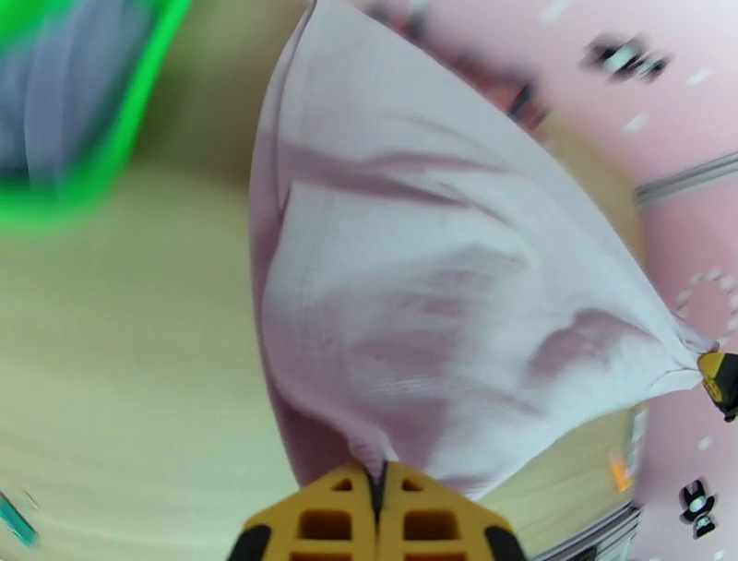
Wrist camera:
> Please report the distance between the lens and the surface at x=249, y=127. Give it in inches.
13.0 in
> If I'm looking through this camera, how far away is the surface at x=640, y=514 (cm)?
58.7 cm
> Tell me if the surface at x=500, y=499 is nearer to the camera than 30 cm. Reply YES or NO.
NO
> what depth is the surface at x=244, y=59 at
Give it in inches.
13.2 in
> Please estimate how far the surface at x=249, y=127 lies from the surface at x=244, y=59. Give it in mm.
91 mm
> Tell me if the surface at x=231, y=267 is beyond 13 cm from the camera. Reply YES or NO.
YES
